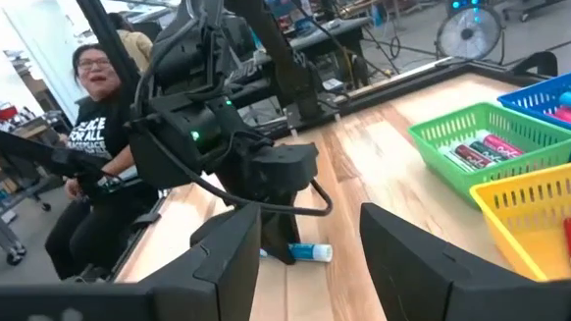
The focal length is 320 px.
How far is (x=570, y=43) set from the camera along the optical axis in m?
2.861

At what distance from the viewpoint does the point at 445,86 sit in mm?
685

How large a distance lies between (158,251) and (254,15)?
425mm

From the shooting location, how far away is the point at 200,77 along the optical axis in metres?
0.313

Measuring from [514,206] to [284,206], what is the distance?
0.209 metres

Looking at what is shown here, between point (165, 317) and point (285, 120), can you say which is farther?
point (285, 120)

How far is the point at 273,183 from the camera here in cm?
32.4

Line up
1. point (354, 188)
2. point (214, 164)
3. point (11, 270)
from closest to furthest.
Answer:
1. point (214, 164)
2. point (354, 188)
3. point (11, 270)

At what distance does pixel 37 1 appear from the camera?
3216 millimetres

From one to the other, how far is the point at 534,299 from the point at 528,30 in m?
4.438

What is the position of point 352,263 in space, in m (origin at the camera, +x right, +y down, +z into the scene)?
(0.071, 0.108, 0.336)

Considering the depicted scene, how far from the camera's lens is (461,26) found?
124.61 inches

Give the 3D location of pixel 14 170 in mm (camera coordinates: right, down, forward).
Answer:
(-2927, 106, 3355)

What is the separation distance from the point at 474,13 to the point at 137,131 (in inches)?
145.88

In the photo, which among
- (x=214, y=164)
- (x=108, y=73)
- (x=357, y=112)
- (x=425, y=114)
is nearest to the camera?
(x=214, y=164)

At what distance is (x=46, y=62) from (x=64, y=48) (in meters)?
0.270

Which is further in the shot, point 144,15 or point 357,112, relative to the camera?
point 144,15

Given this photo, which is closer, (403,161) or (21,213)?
(403,161)

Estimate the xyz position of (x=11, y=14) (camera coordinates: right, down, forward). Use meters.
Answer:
(-2.659, -1.418, 3.010)

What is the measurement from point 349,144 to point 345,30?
723 mm

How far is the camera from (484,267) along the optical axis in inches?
2.49

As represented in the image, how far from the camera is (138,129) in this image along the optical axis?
0.261m

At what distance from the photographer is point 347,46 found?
3.948 feet
